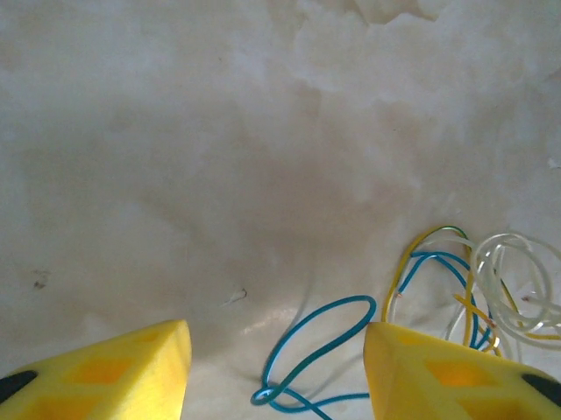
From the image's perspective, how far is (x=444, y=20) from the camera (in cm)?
14.2

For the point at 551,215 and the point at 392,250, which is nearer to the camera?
the point at 392,250

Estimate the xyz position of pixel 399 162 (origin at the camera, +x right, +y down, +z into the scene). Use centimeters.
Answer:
(5.0, -2.0, 13.8)

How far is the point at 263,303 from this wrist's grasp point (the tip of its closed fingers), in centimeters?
2.6

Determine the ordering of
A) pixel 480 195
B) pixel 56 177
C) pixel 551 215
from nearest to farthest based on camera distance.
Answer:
pixel 56 177, pixel 480 195, pixel 551 215

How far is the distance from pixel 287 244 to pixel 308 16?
79 millimetres

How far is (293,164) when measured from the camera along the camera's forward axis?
120 mm

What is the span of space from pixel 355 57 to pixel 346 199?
5.2cm

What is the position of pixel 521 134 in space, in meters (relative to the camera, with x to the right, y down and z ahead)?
(0.121, -0.039, 0.167)

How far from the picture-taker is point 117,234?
9.9 cm

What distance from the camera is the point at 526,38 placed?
6.41 inches

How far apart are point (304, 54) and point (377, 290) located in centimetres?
9.4

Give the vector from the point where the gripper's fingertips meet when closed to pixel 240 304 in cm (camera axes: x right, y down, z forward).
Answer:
(-1.2, -0.4, 2.2)

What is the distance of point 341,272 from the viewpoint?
0.13 meters

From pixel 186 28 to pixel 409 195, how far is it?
0.10 meters

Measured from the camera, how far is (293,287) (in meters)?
0.12

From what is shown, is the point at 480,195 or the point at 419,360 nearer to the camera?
the point at 419,360

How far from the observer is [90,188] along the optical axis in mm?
96

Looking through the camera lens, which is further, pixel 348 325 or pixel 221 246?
pixel 348 325

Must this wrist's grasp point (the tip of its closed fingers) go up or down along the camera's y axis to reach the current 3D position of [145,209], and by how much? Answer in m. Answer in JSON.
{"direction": "up", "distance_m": 0.035}

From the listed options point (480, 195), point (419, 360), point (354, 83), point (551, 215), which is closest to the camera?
point (419, 360)

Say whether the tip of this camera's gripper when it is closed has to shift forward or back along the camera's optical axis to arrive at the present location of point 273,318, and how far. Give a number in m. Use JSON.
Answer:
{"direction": "forward", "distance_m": 0.028}

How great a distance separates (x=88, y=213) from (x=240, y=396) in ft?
0.26

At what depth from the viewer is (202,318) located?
111 millimetres

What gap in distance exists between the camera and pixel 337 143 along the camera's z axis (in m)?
0.13

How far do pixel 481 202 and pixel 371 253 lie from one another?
66 mm

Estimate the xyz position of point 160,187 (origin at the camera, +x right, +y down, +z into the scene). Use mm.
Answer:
(-34, -8, 103)
